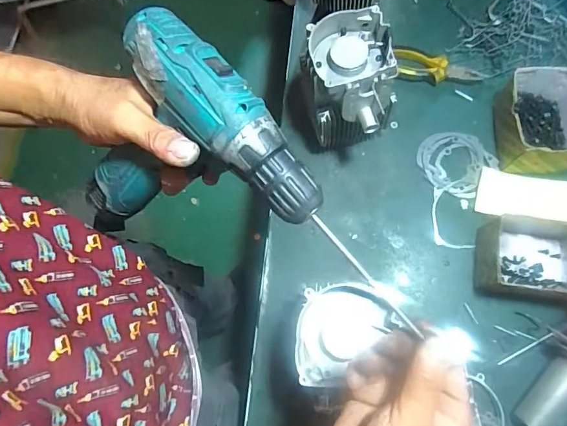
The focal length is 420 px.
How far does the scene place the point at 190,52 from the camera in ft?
0.964

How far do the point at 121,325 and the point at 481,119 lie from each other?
672 mm

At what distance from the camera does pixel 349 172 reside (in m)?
0.722

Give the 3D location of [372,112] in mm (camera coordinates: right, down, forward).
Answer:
(124, -140, 569)

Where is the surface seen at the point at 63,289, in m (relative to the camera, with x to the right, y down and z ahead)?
(-0.145, 0.050, 0.287)

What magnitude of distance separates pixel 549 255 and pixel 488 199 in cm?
12.7

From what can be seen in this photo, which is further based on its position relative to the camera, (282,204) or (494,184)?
(494,184)

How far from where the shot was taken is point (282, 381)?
2.151ft

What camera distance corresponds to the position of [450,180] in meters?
0.697

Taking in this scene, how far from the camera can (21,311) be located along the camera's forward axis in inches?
9.29

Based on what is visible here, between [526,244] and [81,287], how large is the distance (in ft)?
2.085

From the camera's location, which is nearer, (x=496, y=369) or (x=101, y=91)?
(x=101, y=91)

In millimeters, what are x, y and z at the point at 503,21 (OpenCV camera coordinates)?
(417, -362, 759)

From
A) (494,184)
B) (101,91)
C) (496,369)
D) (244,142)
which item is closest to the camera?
(244,142)

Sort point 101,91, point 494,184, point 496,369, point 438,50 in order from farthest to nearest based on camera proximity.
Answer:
point 438,50 → point 494,184 → point 496,369 → point 101,91

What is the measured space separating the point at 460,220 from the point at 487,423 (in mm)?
303

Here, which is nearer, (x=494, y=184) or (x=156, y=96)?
(x=156, y=96)

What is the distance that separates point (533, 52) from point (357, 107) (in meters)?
0.431

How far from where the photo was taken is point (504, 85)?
0.722 metres

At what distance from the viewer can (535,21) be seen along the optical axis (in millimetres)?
756

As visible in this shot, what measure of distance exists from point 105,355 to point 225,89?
0.200 metres

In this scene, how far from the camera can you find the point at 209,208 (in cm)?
153.0

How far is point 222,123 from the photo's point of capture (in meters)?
0.286
